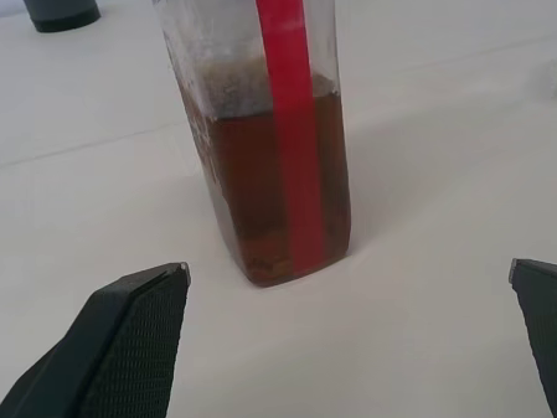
Between the surface at (119, 342) and the surface at (56, 45), the object deeper in the scene is the surface at (56, 45).
Seen from the camera, the surface at (273, 137) lies at a depth of fifteen centimetres.
From the viewpoint of this photo, the surface at (245, 241) is sixteen centimetres away.
In this image, the depth of the surface at (333, 222) is roughly seventeen centimetres.
The surface at (273, 137) and the surface at (245, 241) are four centimetres apart.
The actual distance between the surface at (56, 45) and the surface at (333, 222) is close to forty centimetres.
